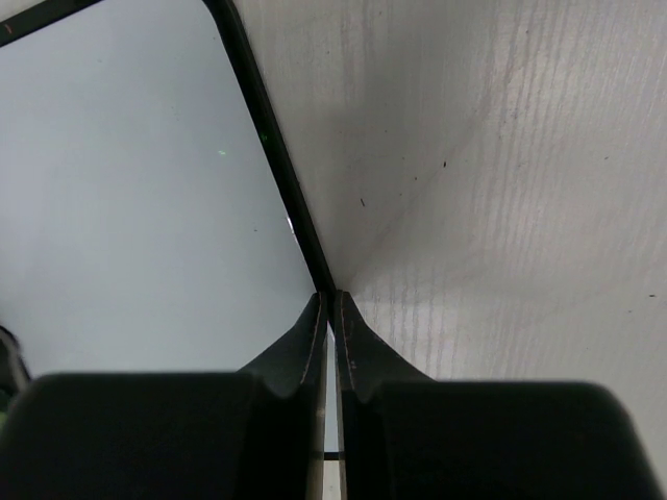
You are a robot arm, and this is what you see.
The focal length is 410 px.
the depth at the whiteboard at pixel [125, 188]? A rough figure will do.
15 cm.

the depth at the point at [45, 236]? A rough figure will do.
17 cm.

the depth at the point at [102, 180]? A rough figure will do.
15 cm.

